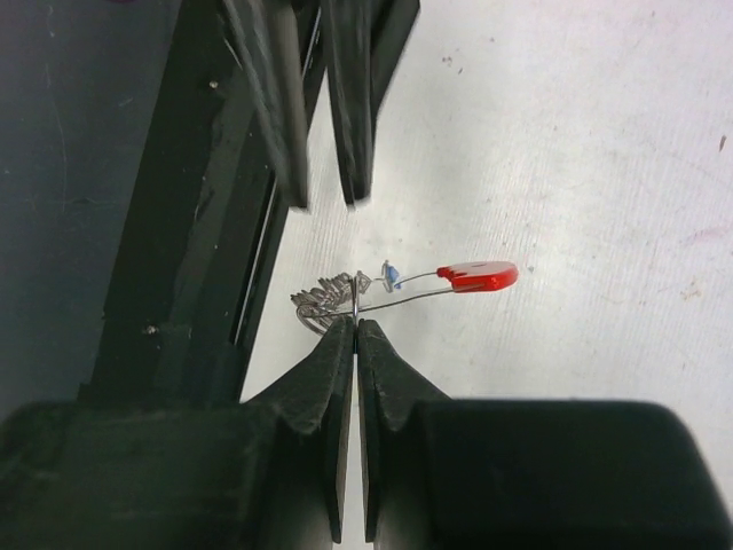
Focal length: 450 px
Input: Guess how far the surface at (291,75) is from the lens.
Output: 10.1 cm.
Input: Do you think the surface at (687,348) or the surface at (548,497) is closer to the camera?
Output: The surface at (548,497).
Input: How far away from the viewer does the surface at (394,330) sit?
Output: 39.8 cm.
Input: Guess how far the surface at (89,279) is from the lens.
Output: 44.2 cm.
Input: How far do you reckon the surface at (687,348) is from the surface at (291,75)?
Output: 39.9 cm.
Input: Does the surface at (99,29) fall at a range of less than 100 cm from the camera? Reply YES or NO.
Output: YES.
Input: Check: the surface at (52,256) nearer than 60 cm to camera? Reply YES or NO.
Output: YES.
